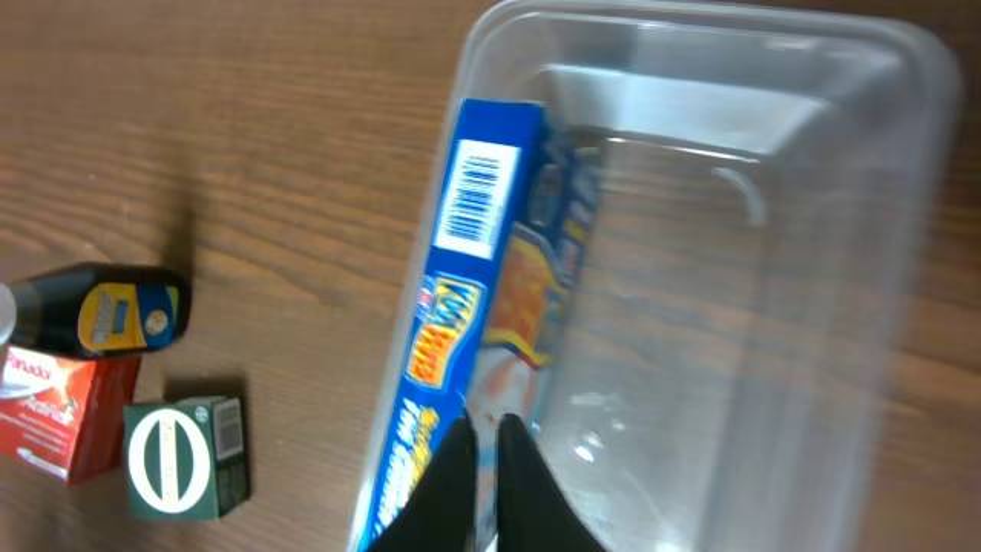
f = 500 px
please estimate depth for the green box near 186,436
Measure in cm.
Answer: 27.0cm
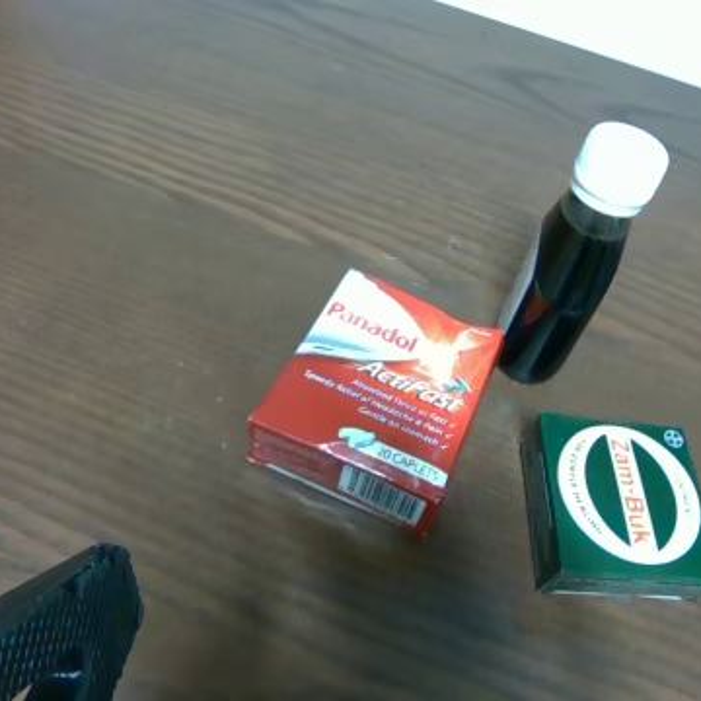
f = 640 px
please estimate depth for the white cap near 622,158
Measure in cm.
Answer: 21.9cm
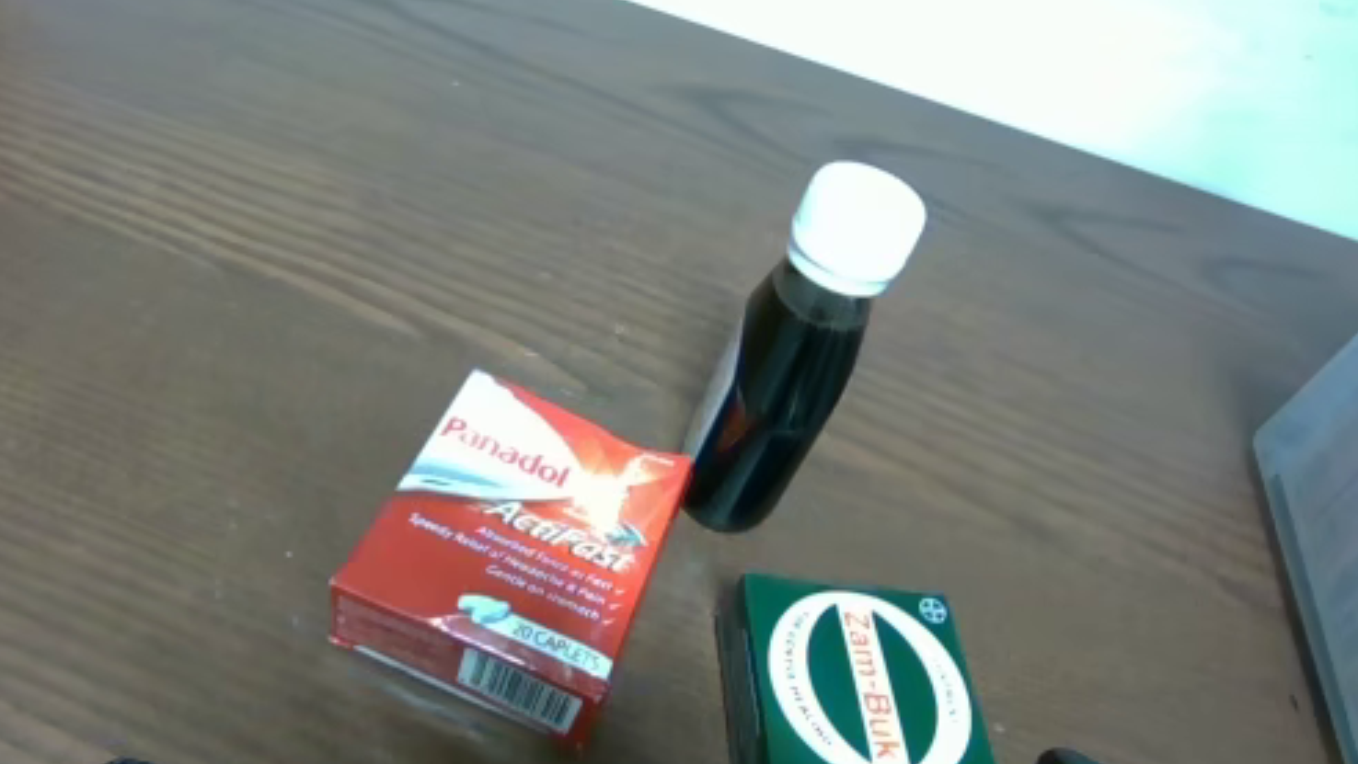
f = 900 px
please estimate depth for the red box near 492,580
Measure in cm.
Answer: 22.3cm
